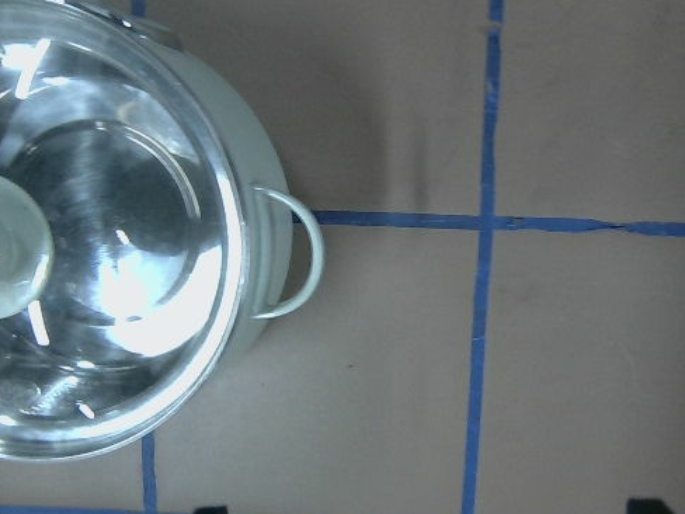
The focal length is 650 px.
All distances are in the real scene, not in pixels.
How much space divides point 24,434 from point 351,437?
0.219 metres

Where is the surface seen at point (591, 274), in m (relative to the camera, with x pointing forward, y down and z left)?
(0.450, 0.012, -0.176)

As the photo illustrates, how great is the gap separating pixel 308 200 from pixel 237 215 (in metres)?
0.136

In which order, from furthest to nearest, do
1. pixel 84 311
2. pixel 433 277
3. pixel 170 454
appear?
pixel 170 454
pixel 433 277
pixel 84 311

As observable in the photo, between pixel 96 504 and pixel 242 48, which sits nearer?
pixel 242 48

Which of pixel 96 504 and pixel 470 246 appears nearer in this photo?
pixel 470 246

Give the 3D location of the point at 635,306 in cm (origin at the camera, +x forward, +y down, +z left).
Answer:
(45.0, 3.5, -20.8)

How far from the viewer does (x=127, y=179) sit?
424 millimetres

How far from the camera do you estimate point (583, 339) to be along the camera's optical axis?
456 mm

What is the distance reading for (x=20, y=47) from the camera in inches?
14.06

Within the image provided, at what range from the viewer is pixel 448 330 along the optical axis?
46.4cm

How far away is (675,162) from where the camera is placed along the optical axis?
435mm

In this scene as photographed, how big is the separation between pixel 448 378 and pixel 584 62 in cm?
23.9

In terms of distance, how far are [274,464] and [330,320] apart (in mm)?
120

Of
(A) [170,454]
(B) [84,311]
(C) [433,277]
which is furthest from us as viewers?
(A) [170,454]

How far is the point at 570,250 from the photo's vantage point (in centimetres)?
44.9

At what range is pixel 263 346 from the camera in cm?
47.8

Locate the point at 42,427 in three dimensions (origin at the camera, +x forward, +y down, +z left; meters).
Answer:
(0.369, 0.096, 0.167)

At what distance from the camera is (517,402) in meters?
0.466

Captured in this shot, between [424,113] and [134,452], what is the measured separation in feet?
1.090

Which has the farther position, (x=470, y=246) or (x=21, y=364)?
(x=470, y=246)

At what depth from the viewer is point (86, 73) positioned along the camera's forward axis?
388mm

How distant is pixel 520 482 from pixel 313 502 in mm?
157
